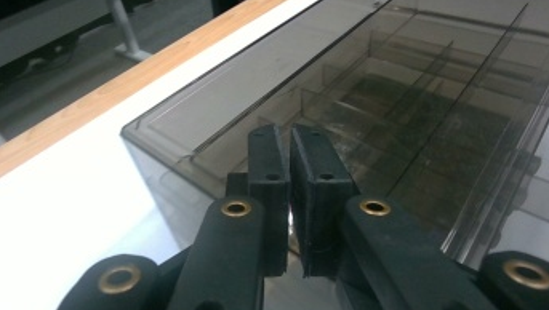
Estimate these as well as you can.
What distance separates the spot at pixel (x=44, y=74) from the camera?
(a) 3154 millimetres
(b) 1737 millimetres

(b)

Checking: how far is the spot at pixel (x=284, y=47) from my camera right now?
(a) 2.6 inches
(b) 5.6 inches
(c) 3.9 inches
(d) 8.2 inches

(d)

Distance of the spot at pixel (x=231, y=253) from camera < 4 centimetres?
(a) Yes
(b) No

(b)

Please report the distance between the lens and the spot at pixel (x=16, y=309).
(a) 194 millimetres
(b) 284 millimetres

(a)

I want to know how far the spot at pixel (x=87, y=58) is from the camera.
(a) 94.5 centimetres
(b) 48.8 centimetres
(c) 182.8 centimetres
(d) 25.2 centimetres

(c)

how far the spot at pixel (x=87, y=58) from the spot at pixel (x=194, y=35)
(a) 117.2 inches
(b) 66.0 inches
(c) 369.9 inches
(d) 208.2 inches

(b)

